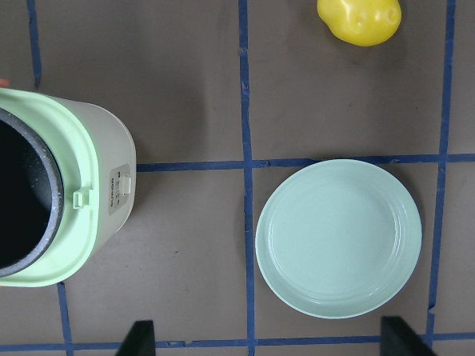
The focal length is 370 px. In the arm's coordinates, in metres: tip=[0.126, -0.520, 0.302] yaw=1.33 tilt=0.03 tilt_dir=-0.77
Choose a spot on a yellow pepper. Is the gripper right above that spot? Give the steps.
Yellow pepper: at (365, 23)
Where the gripper would land: (252, 209)
Offset right in the image ≈ 0.118 m
Offset up in the image ≈ 0.203 m
Image right, in the arm's axes = (cos(yaw), sin(yaw)) = (cos(1.33), sin(1.33)) = (0.238, 0.971)
Image up, in the arm's axes = (-sin(yaw), cos(yaw)) = (-0.971, 0.238)
Move = offset right × image right + offset up × image up = 0.118 × (0.238, 0.971) + 0.203 × (-0.971, 0.238) = (-0.169, 0.163) m
New position = tip + move = (0.126, -0.520) + (-0.169, 0.163) = (-0.043, -0.357) m
Length of the move = √((-0.169)² + 0.163²) = 0.235 m
Lined up (within 0.02 m)? 0.235 ≥ 0.02, so no
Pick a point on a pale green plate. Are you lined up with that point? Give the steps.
Pale green plate: at (337, 236)
Where the gripper would land: (252, 209)
Offset right in the image ≈ 0.108 m
Offset up in the image ≈ -0.035 m
Image right, in the arm's axes = (cos(yaw), sin(yaw)) = (cos(1.33), sin(1.33)) = (0.238, 0.971)
Image up, in the arm's axes = (-sin(yaw), cos(yaw)) = (-0.971, 0.238)
Move = offset right × image right + offset up × image up = 0.108 × (0.238, 0.971) + (-0.035) × (-0.971, 0.238) = (0.060, 0.097) m
New position = tip + move = (0.126, -0.520) + (0.060, 0.097) = (0.186, -0.423) m
Length of the move = √(0.060² + 0.097²) = 0.114 m
Lined up (within 0.02 m)? 0.114 ≥ 0.02, so no
